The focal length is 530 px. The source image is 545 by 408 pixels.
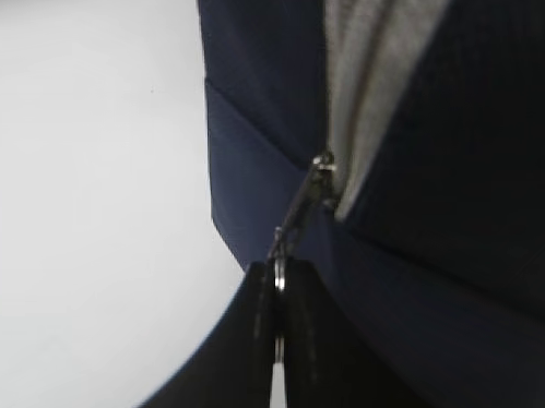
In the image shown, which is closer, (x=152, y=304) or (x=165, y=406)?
(x=165, y=406)

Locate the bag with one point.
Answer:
(499, 164)

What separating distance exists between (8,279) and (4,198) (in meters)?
0.048

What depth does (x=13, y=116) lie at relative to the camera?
0.296 m

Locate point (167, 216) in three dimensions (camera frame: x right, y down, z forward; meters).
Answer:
(-0.048, 0.006, 0.246)

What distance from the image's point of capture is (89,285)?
22.5 centimetres

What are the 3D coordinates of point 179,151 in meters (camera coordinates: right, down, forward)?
(-0.047, -0.027, 0.272)

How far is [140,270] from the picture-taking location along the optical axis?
0.228 meters

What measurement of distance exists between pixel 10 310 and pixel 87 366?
1.73 inches

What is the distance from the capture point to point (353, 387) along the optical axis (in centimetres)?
7.3

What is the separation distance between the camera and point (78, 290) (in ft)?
0.735

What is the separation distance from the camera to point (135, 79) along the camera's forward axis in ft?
1.023

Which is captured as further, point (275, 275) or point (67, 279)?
point (67, 279)

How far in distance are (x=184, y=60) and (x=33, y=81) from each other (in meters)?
0.087

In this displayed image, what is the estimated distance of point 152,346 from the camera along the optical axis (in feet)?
0.676

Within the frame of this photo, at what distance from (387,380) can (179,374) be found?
0.095 ft

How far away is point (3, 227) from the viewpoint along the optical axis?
0.811ft

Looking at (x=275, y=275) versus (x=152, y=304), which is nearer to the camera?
(x=275, y=275)
